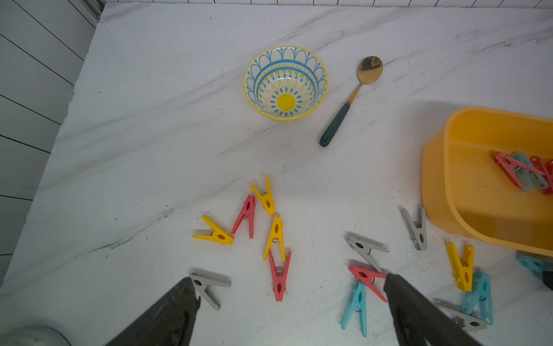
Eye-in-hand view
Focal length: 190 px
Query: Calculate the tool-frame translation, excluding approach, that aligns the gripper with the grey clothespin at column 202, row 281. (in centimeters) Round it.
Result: Go 10 cm left and 14 cm down.
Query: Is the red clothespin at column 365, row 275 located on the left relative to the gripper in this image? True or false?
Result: False
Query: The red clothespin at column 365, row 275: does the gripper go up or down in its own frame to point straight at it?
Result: It's down in the gripper's frame.
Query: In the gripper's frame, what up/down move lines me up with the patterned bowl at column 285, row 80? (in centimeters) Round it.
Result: Shift 7 cm up.
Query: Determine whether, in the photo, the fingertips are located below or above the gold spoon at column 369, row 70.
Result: In the photo, the fingertips are below the gold spoon at column 369, row 70.
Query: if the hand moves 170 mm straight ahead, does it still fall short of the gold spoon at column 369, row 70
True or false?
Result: True
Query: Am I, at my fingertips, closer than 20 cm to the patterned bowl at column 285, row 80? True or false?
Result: False
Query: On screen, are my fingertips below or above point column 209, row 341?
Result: In the camera image, the fingertips are above point column 209, row 341.
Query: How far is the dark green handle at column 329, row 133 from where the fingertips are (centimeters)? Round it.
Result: The dark green handle at column 329, row 133 is 24 cm away.
